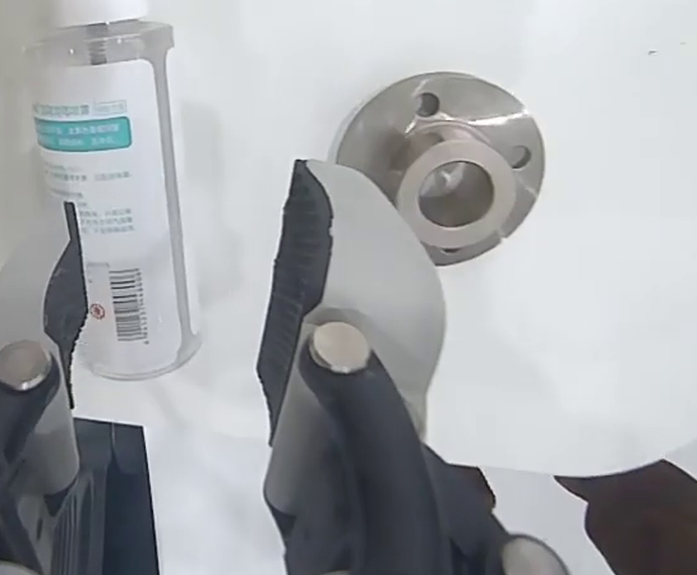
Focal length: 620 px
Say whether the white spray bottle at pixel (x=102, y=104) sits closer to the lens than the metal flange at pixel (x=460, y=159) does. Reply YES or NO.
YES.
